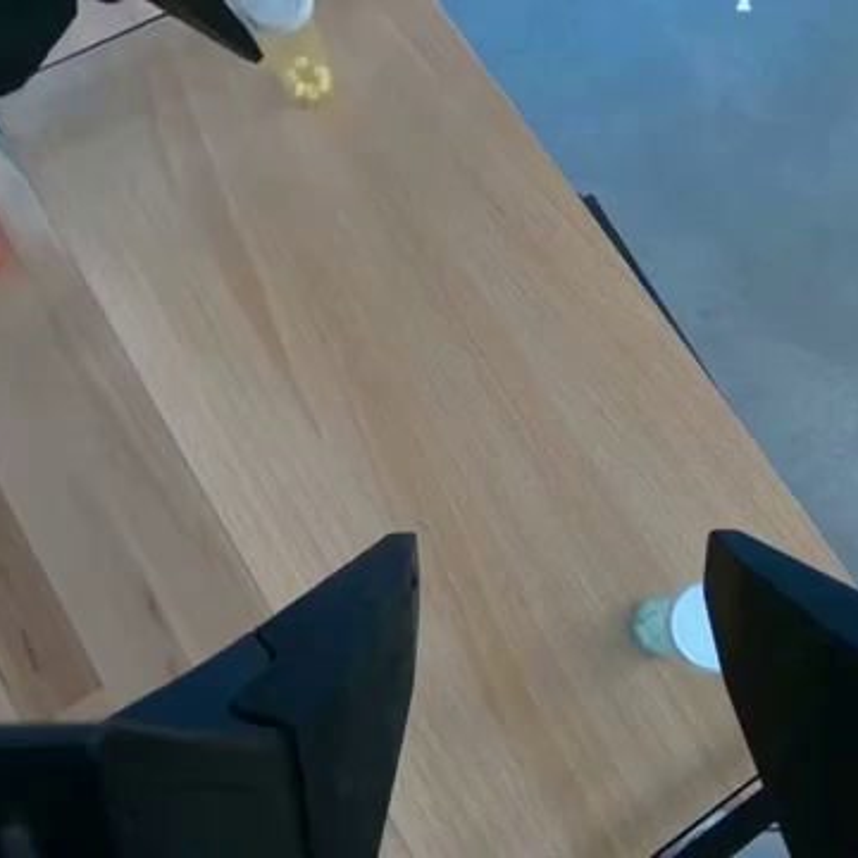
[request] If this photo were printed on thin paper and held up to a light, would the yellow medicine bottle at column 303, row 77 look to the right or left of the green bottle at column 680, row 625 when seen from the back?
[reply] right
[request] The green bottle at column 680, row 625 lands on which side, left or right, if the image is flipped top-to-bottom?
[reply] right
